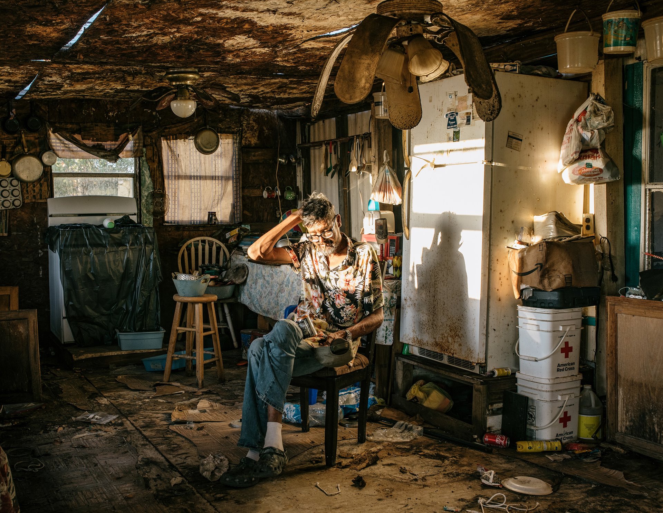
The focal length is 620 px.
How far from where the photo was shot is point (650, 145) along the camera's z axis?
12.4ft

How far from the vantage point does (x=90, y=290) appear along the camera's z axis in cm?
609

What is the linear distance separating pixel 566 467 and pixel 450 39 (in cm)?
245

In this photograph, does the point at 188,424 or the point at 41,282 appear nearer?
the point at 188,424

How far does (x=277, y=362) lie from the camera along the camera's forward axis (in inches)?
130

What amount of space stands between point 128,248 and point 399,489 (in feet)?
13.5

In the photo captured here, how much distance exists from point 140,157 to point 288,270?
8.09 ft

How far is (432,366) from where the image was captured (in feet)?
13.9

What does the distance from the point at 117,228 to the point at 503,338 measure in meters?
4.03

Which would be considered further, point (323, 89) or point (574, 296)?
point (574, 296)

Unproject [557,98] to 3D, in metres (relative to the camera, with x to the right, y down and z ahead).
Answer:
(1.48, -1.03, 4.02)

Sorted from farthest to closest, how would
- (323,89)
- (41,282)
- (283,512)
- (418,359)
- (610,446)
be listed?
(41,282)
(418,359)
(610,446)
(283,512)
(323,89)

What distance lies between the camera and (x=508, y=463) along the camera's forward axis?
3.48 meters

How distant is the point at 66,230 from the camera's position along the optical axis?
5.95 meters

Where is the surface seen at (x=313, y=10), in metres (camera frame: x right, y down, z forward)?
(-0.10, -1.37, 3.43)

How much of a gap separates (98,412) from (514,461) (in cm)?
289

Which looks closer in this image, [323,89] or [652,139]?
[323,89]

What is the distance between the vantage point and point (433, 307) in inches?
167

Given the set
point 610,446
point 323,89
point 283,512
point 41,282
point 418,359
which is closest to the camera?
point 323,89

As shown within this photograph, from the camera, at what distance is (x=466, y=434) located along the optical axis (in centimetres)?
389

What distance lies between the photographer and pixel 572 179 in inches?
153

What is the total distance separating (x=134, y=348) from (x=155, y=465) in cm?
272

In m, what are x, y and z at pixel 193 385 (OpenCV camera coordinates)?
(-1.17, 1.09, 5.23)
